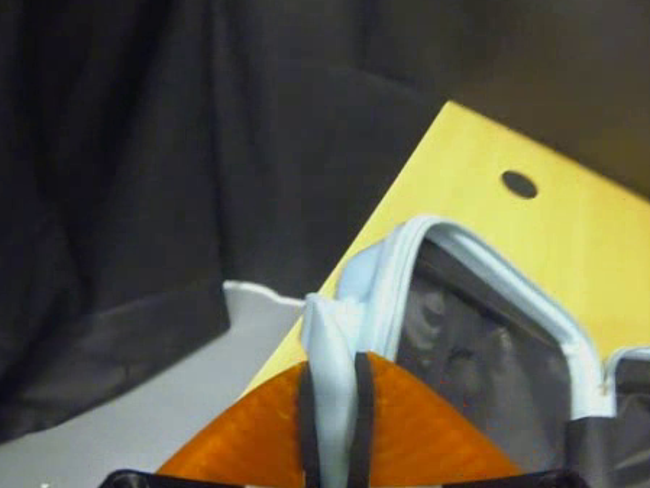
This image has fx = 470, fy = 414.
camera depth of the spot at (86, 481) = 734 mm.
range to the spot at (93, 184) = 607 mm.
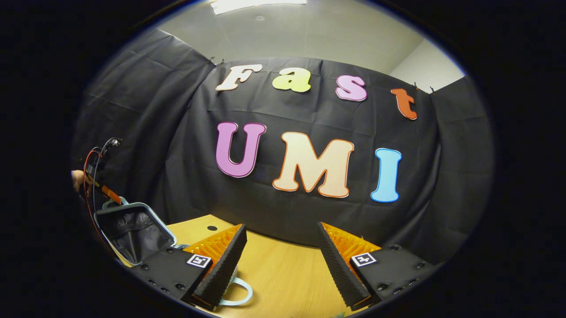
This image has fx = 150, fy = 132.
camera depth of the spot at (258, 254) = 502 mm.
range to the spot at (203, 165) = 714 mm.
